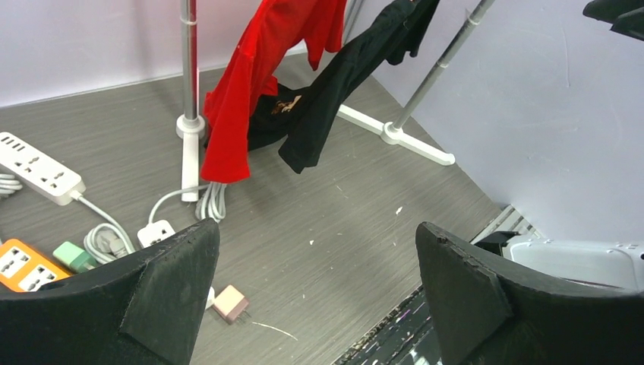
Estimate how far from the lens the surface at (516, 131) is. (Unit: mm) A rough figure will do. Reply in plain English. It's about 804 mm away.
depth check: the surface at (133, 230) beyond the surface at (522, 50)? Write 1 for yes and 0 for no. 0
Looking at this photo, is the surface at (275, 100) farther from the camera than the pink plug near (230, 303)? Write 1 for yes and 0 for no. 1
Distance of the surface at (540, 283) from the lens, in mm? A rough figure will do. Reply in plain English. The camera is 72 mm from the surface at (540, 283).
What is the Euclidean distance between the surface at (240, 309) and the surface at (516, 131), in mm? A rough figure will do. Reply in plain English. Best guess: 748 mm.
